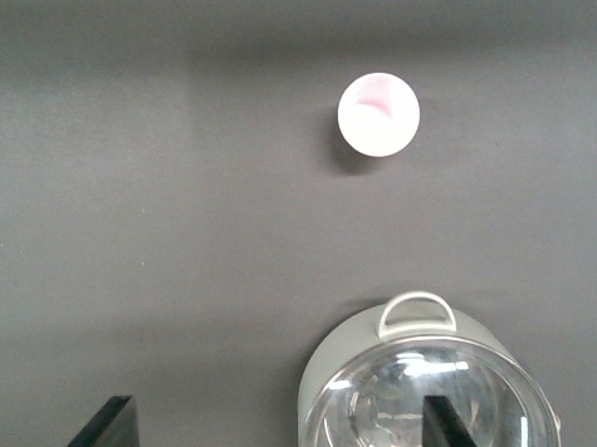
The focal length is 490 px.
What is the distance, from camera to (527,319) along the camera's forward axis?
55.7 cm

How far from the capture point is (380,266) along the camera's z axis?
555mm

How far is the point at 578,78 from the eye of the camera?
536 millimetres

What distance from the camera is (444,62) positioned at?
53.7cm

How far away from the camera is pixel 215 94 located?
0.543 meters

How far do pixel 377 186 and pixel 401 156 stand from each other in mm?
43

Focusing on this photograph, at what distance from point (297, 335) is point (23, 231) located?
1.106 ft

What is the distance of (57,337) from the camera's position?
0.567 metres

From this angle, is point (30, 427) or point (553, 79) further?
point (30, 427)

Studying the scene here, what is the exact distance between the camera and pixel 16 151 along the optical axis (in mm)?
550

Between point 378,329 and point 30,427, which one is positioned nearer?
point 378,329

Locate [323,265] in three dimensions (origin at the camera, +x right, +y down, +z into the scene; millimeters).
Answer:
(29, 48, 556)

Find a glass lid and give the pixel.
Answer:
(387, 409)

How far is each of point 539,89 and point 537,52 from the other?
0.133 feet

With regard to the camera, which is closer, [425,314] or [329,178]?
[425,314]

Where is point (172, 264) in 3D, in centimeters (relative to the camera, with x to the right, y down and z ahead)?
(-14.4, 4.7, 55.8)

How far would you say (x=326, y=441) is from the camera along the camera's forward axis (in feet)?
1.548

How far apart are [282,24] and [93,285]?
1.193ft
